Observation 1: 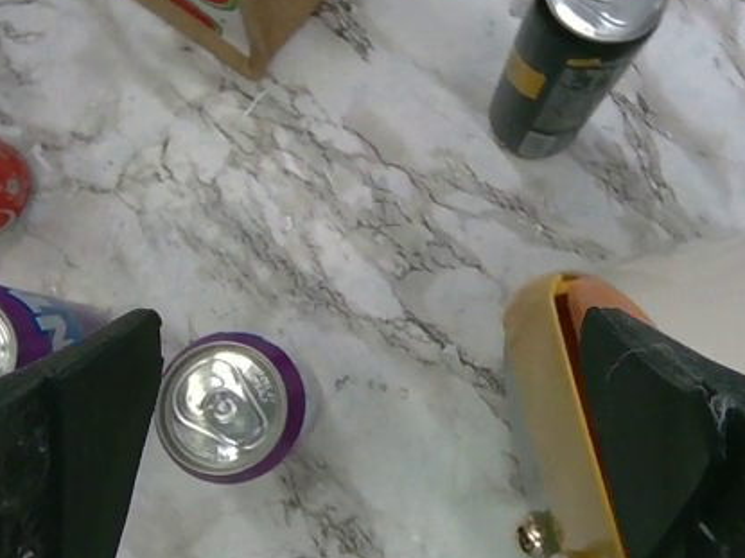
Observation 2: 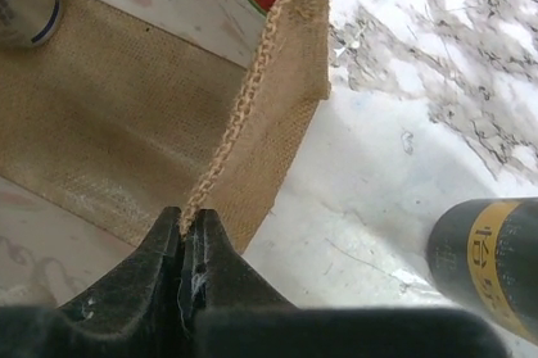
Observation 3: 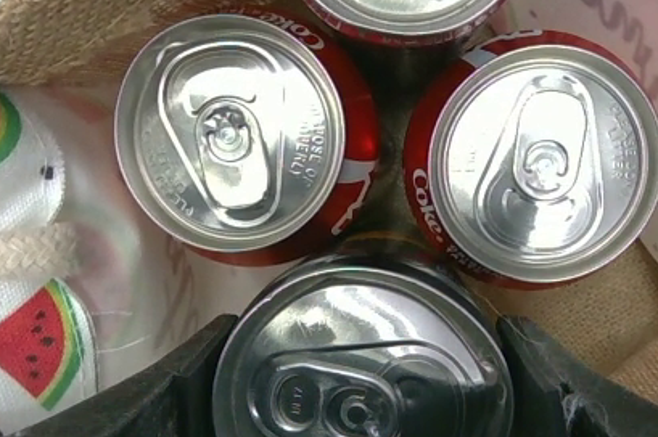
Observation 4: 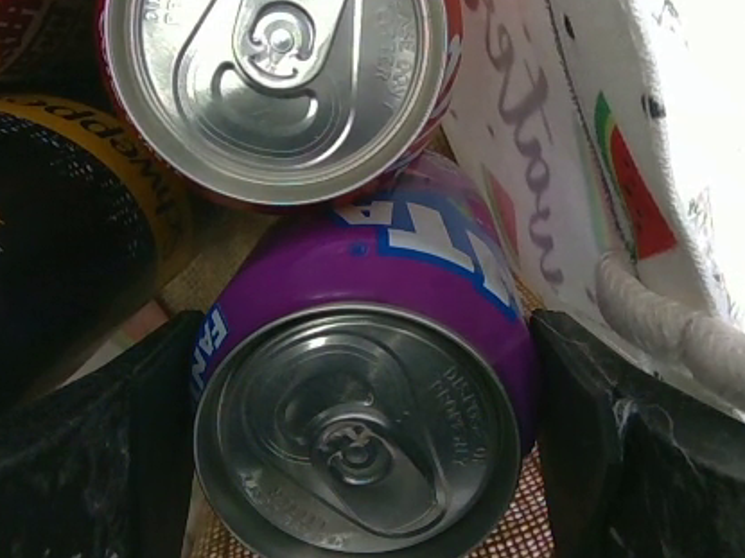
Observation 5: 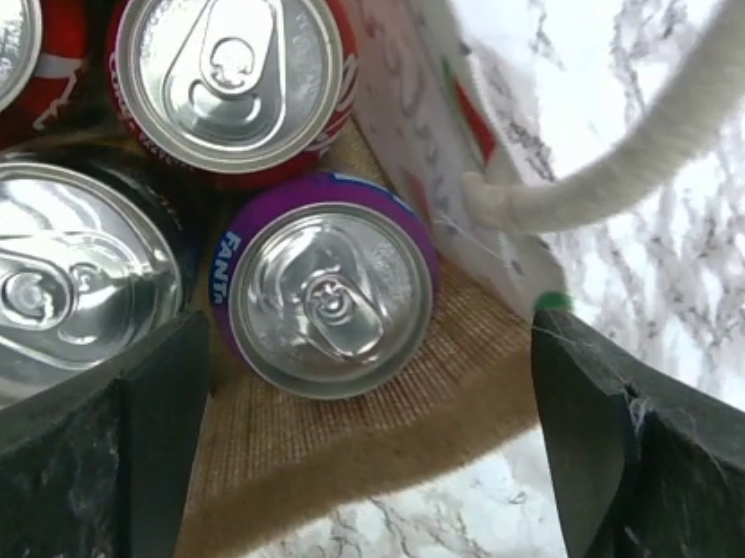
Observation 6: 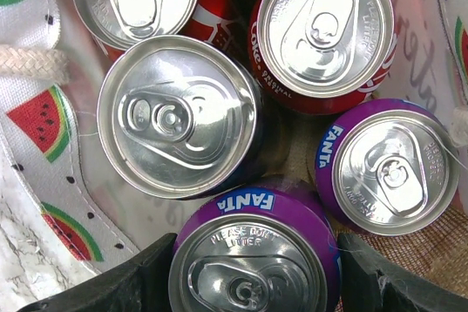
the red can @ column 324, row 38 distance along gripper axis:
5.3 centimetres
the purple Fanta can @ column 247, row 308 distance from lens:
10.6 centimetres
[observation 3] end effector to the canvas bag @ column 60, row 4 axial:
3.4 centimetres
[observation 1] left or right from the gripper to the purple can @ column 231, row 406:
left
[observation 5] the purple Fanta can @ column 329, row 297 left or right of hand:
left
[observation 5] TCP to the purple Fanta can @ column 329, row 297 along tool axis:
2.5 centimetres
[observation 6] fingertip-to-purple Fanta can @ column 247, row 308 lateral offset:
left 0.2 centimetres
